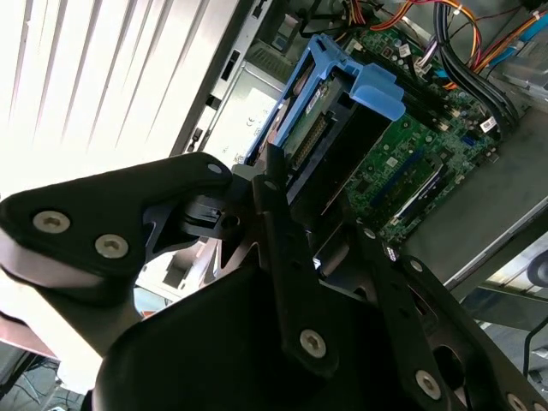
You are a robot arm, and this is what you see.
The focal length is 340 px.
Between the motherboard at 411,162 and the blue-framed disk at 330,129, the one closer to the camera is the blue-framed disk.
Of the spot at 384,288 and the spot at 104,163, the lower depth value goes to the spot at 384,288.
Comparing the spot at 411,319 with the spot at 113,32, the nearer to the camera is the spot at 411,319.
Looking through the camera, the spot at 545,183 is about 34 centimeters away.
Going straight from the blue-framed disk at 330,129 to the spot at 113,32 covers 43 centimeters.
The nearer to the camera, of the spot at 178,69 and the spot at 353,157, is the spot at 353,157.
